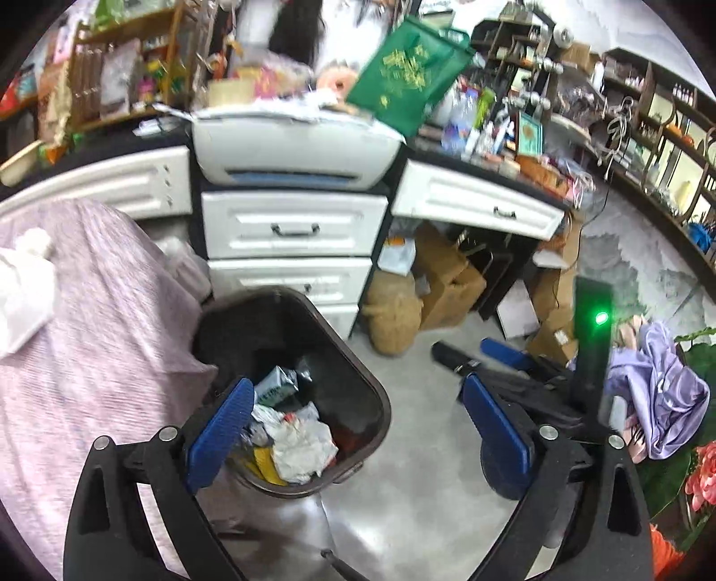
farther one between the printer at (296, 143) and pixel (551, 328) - Pixel (551, 328).
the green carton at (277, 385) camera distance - 516 mm.
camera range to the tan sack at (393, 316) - 942 mm.
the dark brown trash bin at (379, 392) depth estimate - 343 mm.
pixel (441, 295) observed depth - 1035 mm.
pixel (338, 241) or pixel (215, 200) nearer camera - Pixel (215, 200).
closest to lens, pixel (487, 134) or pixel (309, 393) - Pixel (309, 393).
